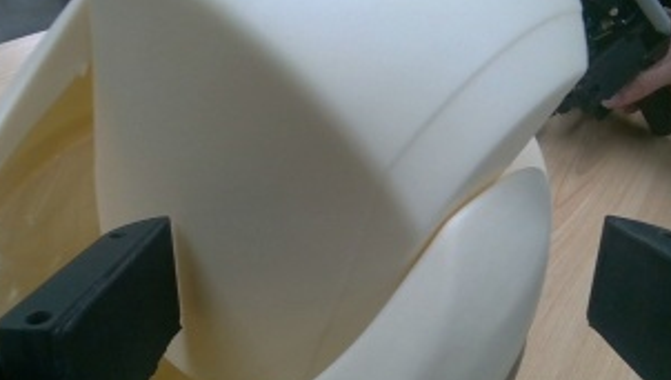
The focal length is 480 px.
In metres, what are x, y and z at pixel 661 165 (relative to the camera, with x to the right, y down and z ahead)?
(0.266, -0.020, 0.395)

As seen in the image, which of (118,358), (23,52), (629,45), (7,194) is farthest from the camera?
(23,52)

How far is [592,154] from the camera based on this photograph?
0.39 meters

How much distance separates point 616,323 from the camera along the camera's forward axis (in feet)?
0.29

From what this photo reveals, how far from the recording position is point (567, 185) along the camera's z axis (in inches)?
14.25

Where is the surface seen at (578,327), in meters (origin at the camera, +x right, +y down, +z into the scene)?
(0.136, 0.077, 0.267)

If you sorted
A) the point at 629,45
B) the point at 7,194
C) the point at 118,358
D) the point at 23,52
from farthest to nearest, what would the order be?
the point at 23,52
the point at 629,45
the point at 7,194
the point at 118,358

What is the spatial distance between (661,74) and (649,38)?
0.05 meters

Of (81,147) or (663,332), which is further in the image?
(81,147)

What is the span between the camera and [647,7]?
0.34 meters

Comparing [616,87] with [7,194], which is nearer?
[7,194]

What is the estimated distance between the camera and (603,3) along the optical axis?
1.142 ft

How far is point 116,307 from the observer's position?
71 millimetres

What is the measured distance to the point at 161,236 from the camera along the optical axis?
86mm

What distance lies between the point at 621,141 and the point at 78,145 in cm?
42.5

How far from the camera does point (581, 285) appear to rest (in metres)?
0.29

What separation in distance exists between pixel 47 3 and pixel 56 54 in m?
2.08

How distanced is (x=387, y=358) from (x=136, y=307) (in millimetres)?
41

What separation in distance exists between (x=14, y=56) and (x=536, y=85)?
0.47m

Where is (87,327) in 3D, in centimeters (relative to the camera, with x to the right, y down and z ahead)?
(-3.3, 1.9, 6.4)

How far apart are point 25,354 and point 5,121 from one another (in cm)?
7.0

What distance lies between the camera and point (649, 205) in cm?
35.6
